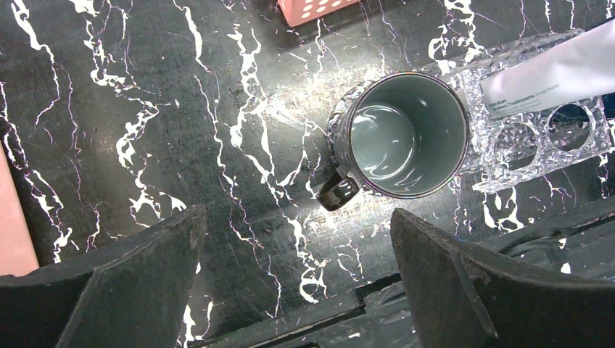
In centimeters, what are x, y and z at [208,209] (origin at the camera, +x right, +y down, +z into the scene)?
(-9.1, 3.1, 30.6)

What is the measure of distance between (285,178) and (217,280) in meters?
0.122

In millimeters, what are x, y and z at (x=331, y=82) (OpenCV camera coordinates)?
(29, -93, 306)

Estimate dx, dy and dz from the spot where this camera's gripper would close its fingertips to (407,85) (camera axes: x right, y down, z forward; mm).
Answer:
(82, -87, 87)

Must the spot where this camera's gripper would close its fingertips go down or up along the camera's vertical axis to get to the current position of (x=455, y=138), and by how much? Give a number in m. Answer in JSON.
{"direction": "up", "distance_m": 0.046}

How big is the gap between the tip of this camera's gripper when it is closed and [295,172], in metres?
0.161

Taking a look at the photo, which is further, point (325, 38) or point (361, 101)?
point (325, 38)

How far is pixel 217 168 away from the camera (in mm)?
304

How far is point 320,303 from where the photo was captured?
0.320 metres

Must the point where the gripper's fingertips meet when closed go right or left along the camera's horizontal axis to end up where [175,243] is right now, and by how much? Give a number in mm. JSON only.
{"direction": "left", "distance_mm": 44}

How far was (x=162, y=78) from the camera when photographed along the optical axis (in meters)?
0.295

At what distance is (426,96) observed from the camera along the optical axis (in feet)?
0.794

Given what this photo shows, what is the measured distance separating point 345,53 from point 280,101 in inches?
3.14

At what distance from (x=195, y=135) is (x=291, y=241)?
0.140 m

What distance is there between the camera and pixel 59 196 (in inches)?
11.63

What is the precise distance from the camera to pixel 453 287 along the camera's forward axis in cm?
8.9

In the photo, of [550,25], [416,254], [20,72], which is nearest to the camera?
[416,254]

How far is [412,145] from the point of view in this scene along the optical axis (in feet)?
0.986

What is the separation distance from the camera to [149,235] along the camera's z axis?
0.102 metres

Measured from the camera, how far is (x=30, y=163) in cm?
29.2

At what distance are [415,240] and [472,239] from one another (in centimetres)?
25.1

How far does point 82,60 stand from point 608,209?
55.9cm

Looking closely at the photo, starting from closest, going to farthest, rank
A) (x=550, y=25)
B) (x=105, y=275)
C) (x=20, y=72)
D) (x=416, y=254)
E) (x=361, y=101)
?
(x=105, y=275) → (x=416, y=254) → (x=361, y=101) → (x=20, y=72) → (x=550, y=25)

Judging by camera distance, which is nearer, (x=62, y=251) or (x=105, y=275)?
(x=105, y=275)

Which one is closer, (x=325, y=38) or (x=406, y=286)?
(x=406, y=286)

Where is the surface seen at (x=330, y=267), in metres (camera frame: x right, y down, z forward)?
(0.029, 0.092, 0.317)

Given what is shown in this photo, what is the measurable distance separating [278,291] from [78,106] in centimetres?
26.1
